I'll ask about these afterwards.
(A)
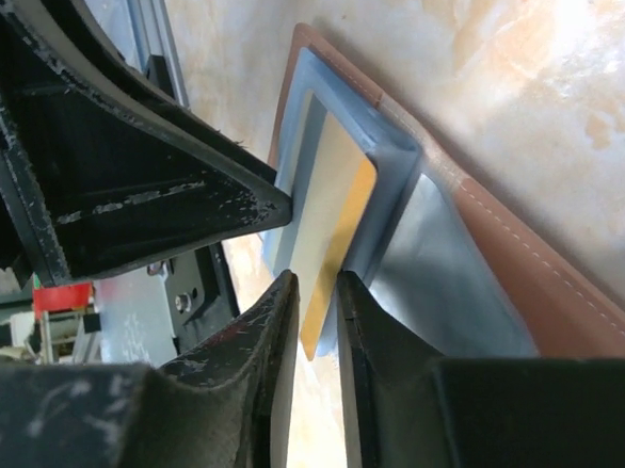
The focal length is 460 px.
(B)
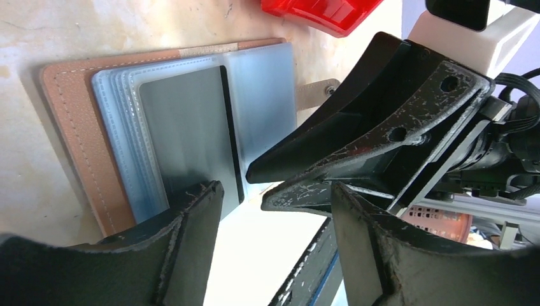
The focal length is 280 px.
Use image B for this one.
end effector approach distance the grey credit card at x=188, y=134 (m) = 0.011
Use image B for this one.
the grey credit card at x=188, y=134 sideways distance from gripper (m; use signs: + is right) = -0.042
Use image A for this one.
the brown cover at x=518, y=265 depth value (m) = 0.113
